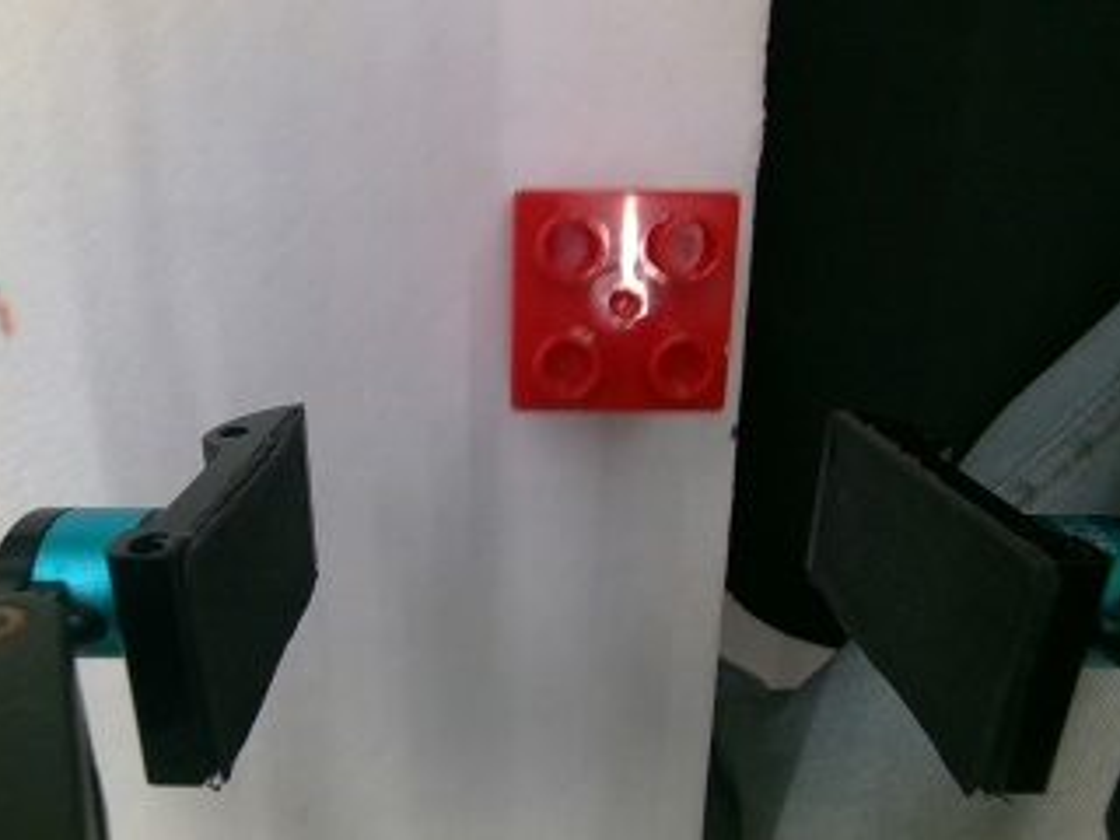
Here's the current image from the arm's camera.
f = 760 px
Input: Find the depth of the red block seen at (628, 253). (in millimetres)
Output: roughly 100 millimetres
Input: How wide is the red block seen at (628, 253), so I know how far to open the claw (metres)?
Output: roughly 0.029 metres
